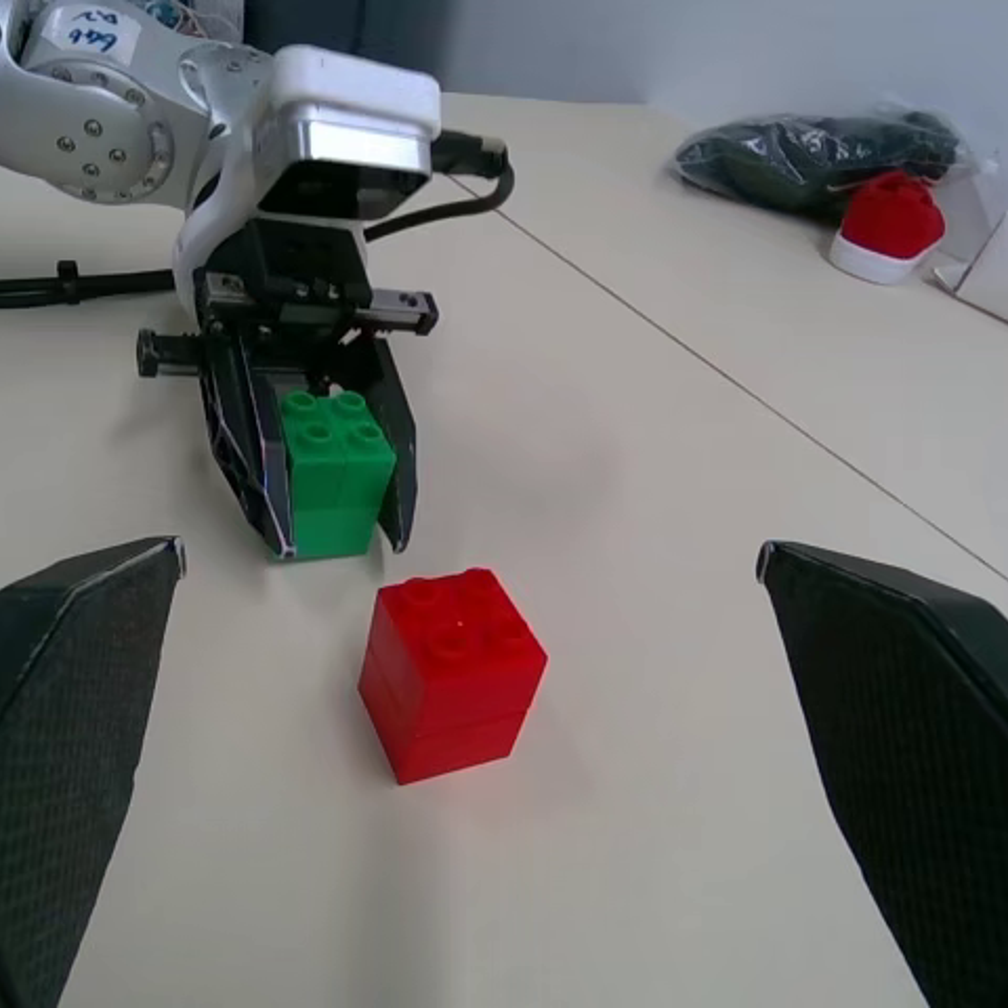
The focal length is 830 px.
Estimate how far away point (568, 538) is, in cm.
28.5
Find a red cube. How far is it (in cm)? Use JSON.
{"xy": [454, 666], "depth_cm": 18.0}
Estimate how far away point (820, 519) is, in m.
0.323
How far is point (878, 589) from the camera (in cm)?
7.8
